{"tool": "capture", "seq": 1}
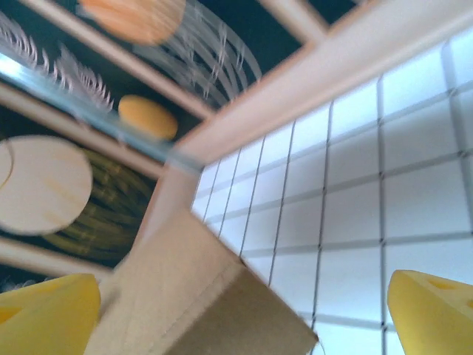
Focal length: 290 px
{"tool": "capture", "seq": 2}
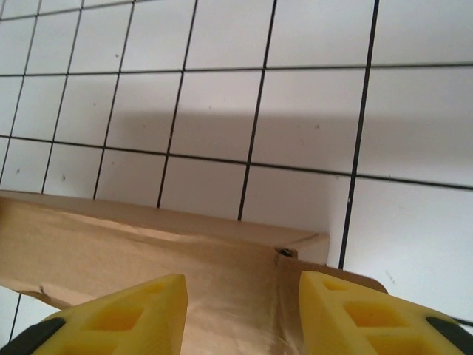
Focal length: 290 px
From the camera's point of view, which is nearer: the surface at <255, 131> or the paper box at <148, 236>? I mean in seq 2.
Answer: paper box at <148, 236>
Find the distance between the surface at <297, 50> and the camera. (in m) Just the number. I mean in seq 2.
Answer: 0.291
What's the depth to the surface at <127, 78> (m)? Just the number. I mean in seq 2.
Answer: 0.373
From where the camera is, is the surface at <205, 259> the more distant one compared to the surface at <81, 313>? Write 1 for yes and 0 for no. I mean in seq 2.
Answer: 1
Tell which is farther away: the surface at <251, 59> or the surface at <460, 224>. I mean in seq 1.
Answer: surface at <251, 59>
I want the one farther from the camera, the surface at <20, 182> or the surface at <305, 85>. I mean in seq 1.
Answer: surface at <20, 182>
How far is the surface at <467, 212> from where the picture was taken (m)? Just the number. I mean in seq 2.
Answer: 0.222
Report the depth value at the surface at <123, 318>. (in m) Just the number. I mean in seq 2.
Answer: 0.072
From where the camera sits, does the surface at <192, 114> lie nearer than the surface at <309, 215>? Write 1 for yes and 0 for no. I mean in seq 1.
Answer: 0
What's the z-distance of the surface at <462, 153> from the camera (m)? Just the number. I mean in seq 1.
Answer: 0.346
